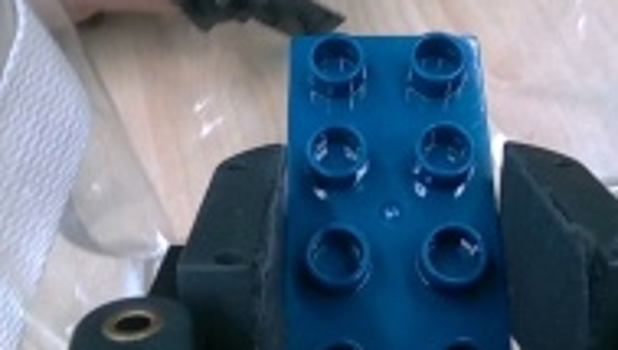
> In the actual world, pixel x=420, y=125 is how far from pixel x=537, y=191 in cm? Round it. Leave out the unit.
4
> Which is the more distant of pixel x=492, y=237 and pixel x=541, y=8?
pixel x=541, y=8
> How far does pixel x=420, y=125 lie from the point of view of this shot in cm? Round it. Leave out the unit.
12
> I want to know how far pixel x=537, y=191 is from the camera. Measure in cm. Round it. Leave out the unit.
9
